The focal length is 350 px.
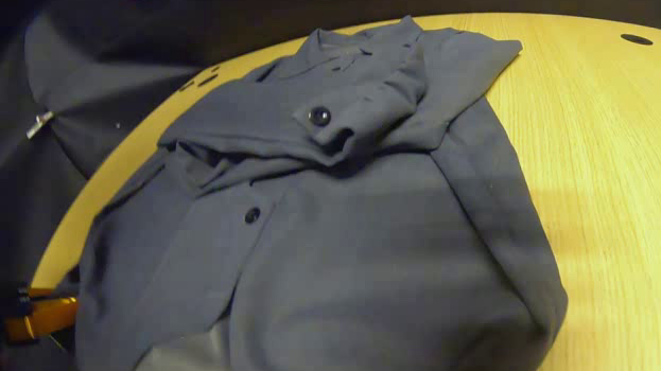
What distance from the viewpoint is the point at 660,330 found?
8.7cm

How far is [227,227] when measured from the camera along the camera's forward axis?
0.259 m

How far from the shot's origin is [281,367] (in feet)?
0.496

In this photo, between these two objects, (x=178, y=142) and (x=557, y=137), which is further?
(x=178, y=142)

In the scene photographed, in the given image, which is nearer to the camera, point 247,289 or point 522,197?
point 522,197

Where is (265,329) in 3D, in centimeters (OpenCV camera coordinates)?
(-4.1, 8.6, 17.3)

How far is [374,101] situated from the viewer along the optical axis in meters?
0.228

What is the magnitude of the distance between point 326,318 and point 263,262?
65 millimetres

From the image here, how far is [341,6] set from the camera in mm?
615

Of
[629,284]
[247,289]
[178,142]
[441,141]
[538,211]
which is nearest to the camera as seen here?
[629,284]

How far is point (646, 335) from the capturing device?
8.9 cm

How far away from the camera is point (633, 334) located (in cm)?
9.3

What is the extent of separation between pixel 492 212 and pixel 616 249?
0.248 ft

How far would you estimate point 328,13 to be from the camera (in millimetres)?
639

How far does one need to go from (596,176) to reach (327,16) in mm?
652

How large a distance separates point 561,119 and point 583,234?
0.134 meters

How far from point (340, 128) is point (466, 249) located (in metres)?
0.115

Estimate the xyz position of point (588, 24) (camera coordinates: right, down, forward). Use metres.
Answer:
(0.398, -0.358, 0.409)

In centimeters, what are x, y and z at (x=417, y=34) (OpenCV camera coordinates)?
(10.8, -26.6, 46.3)

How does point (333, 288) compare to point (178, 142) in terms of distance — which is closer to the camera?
point (333, 288)

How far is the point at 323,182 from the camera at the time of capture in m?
0.251

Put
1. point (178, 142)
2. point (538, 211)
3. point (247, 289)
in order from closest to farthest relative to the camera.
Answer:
point (538, 211), point (247, 289), point (178, 142)

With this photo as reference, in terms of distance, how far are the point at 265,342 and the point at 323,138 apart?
0.143 m
